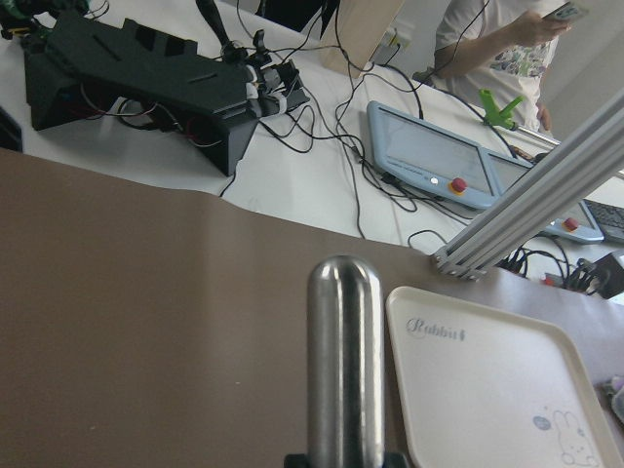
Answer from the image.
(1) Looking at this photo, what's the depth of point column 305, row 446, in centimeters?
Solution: Roughly 39.8 centimeters.
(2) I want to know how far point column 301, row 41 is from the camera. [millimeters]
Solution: Roughly 1053 millimeters.
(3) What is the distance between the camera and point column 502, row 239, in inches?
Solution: Roughly 21.9 inches.
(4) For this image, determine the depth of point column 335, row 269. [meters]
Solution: Roughly 0.119 meters.
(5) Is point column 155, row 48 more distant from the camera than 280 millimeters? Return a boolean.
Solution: True
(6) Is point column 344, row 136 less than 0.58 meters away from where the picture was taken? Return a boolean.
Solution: False
